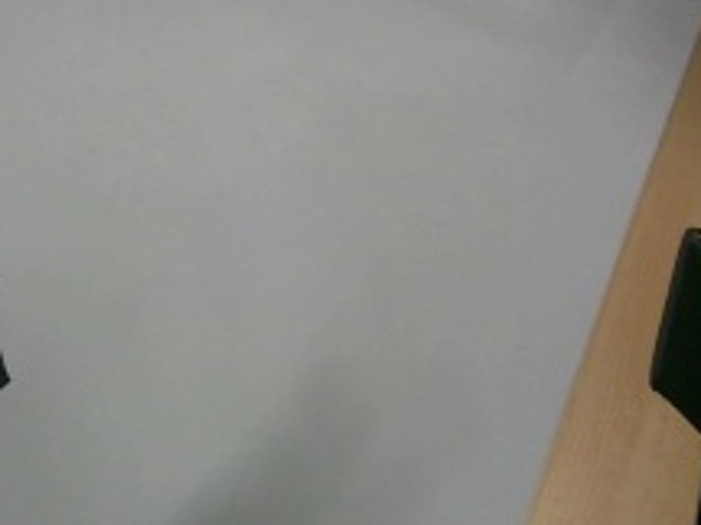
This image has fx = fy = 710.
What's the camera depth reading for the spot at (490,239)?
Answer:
About 248 millimeters.
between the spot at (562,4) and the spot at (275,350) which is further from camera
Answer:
The spot at (562,4).
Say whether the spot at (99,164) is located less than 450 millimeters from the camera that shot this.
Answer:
Yep.
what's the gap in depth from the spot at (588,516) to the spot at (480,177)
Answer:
About 50 millimeters.
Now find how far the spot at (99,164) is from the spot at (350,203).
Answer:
About 81 millimeters.
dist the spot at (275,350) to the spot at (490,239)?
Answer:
About 95 millimeters.
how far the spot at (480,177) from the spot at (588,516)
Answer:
About 117 millimeters.
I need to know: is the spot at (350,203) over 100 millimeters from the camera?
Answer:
Yep.
